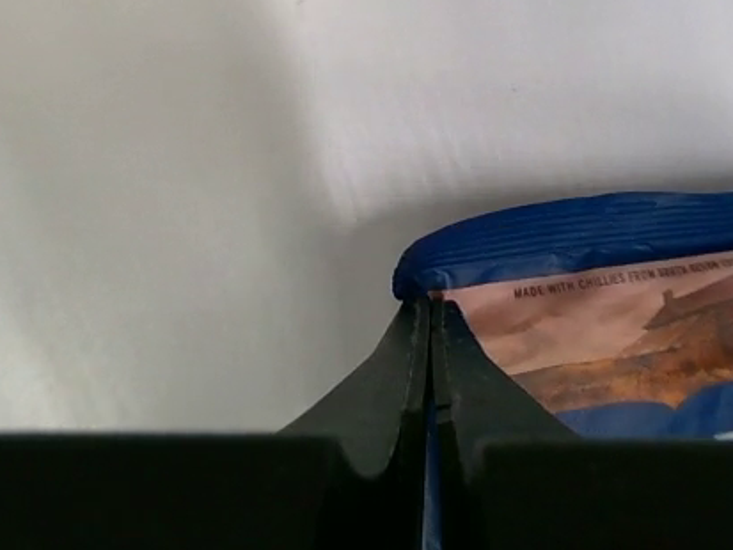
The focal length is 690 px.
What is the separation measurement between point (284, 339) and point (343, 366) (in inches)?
0.66

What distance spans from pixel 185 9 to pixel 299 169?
1.85 inches

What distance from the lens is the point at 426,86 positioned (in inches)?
7.11

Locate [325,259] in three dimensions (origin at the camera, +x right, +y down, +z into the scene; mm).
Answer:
(-10, -4, 181)

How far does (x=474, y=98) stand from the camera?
0.183 metres

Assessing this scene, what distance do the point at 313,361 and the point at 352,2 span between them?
9.3cm

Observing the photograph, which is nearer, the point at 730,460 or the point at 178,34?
the point at 730,460

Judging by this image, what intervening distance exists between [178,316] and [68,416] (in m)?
0.034

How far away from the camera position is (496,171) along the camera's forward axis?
0.186 m

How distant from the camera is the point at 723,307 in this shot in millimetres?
163

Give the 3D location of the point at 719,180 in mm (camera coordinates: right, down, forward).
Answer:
(107, -29, 198)

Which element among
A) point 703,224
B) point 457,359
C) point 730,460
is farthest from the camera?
point 703,224

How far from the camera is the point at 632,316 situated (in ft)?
0.519

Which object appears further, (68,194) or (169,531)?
(68,194)

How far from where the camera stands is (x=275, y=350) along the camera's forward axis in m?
0.181

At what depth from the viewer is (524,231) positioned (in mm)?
152

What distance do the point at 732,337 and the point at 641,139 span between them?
6.3cm

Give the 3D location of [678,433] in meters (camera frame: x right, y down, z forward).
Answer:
(0.076, 0.039, 0.164)

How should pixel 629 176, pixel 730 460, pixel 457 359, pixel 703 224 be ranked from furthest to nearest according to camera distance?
1. pixel 629 176
2. pixel 703 224
3. pixel 457 359
4. pixel 730 460

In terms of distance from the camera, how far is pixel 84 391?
0.574 ft

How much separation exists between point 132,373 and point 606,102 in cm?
14.5

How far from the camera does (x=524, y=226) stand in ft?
0.500
